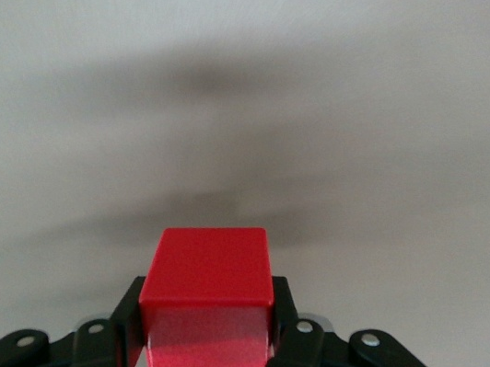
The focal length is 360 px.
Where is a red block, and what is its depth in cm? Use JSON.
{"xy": [207, 294], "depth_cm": 12.8}
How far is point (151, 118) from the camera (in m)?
0.197
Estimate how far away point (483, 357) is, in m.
0.277
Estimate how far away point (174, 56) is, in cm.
18.6
